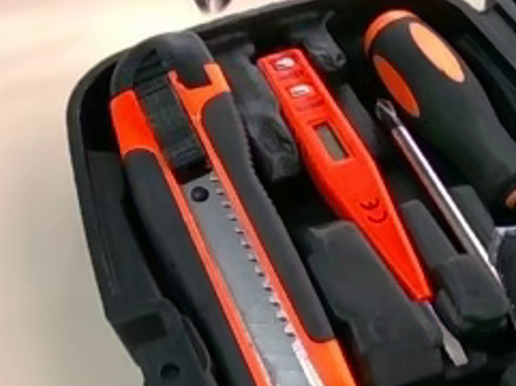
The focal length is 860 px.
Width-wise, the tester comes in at 0.018 metres.
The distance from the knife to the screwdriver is 0.091 metres.
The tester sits 0.247 metres from the camera.
